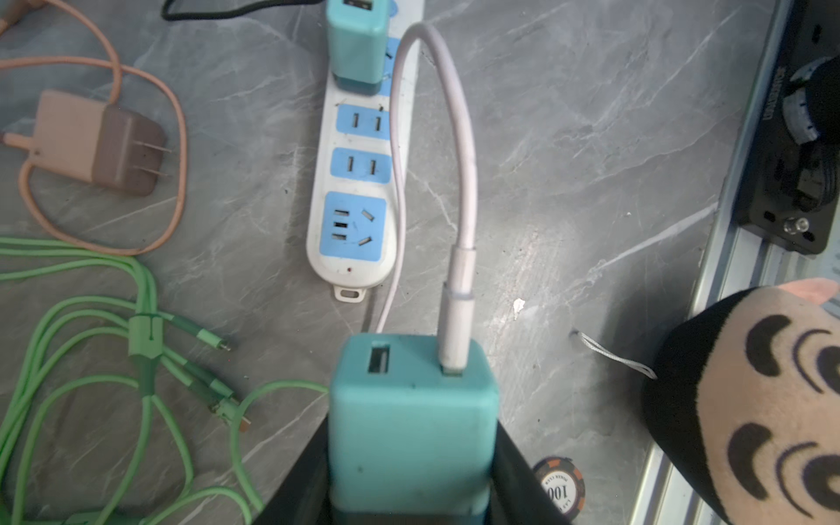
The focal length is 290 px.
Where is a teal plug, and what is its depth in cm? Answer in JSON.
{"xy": [412, 420], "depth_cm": 6.6}
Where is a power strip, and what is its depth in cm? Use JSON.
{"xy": [351, 236], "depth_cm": 16.5}
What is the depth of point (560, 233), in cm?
20.8
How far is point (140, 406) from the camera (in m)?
0.176
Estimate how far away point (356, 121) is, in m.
0.170
